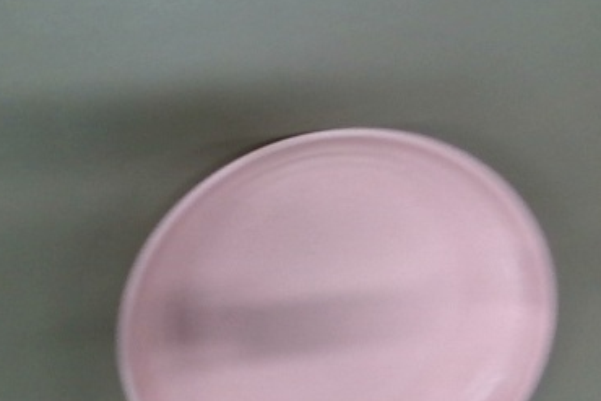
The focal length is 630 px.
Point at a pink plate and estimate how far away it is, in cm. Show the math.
Pixel: (338, 310)
Endpoints: (119, 322), (554, 322)
Size in pixels = 554 − 119 = 435 px
Physical size ≈ 20.2 cm
Distance = focal length × physical size ÷ size in pixels = 630 × 20.2 ÷ 435 = 29.3 cm
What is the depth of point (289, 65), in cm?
26.2
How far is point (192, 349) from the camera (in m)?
0.298
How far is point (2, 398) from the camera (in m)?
0.292
